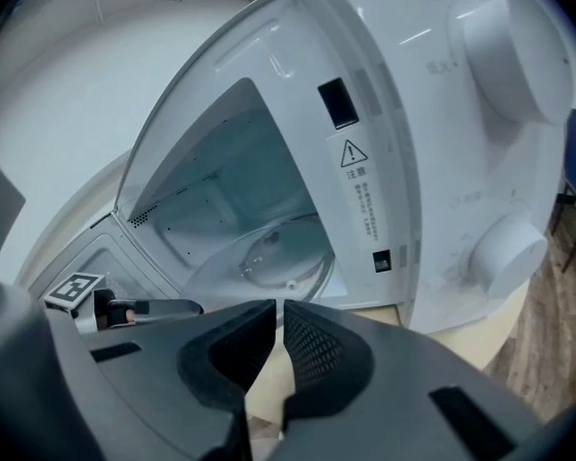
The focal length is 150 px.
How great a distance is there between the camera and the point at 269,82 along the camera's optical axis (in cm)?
5.7

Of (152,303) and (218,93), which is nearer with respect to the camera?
(218,93)

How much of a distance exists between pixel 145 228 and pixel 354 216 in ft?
1.002

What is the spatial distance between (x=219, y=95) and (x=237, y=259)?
0.273 metres

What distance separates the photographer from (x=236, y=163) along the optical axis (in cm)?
35.6

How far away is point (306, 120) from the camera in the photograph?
0.213 feet

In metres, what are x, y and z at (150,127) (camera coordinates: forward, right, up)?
(0.080, -0.107, 0.079)

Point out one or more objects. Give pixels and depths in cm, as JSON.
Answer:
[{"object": "plate", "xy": [283, 258], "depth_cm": 22.9}]

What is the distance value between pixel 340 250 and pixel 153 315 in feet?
0.640

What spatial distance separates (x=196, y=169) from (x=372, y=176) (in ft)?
1.046

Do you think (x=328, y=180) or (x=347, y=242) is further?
(x=347, y=242)

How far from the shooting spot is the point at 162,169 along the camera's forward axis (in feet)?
0.368

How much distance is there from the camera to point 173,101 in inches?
2.65

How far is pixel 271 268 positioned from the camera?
223 millimetres

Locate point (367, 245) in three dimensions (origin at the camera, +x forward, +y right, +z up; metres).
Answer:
(0.098, 0.053, -0.010)

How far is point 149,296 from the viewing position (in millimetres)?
202

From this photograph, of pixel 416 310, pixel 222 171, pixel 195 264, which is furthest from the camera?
pixel 222 171

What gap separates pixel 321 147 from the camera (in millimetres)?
71
